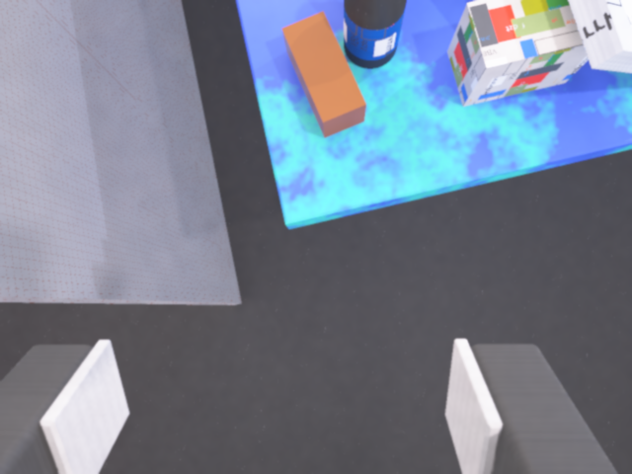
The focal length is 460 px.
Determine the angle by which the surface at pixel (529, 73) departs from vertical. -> 0 degrees.
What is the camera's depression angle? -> 81 degrees.
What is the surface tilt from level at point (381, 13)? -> 60 degrees.
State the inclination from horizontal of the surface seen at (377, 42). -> 90 degrees.
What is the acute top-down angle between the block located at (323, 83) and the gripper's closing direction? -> 68 degrees.
